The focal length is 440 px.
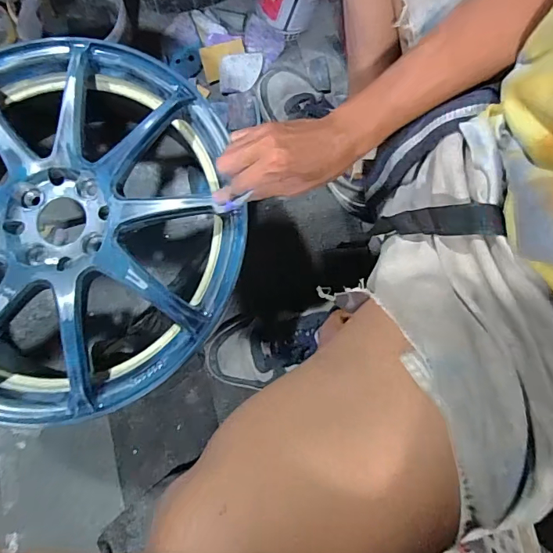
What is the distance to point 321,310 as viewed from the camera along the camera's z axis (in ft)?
1.99

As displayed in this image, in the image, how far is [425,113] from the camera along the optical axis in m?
0.40

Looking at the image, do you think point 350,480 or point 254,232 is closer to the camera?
point 350,480

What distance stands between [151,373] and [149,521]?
0.30 metres

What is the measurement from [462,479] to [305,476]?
99 millimetres

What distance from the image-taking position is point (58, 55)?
0.48 m

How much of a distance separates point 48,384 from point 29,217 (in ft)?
0.63

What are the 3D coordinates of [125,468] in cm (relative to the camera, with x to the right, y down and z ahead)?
(-21.7, 26.6, 64.6)

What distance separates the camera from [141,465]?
652 millimetres

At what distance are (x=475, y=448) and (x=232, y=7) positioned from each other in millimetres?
713

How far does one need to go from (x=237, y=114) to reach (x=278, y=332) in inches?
13.95

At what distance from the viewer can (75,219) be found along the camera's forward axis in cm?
63.9

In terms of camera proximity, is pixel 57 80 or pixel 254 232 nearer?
pixel 57 80

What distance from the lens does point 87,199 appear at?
1.653ft

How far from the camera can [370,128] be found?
0.41 m

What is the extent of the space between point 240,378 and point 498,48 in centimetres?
48.9

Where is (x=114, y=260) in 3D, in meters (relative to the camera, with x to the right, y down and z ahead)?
(-0.181, -0.020, 0.473)

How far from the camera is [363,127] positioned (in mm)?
413

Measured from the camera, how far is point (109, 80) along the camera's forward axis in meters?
0.51

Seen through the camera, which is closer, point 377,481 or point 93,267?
point 377,481

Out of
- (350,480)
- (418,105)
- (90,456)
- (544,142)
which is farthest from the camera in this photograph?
(90,456)

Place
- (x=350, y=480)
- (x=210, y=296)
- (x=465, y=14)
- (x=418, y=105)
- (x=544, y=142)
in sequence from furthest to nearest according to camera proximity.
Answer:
1. (x=210, y=296)
2. (x=418, y=105)
3. (x=465, y=14)
4. (x=544, y=142)
5. (x=350, y=480)

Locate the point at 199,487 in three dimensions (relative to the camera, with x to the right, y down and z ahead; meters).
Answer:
(-0.044, 0.115, 0.260)
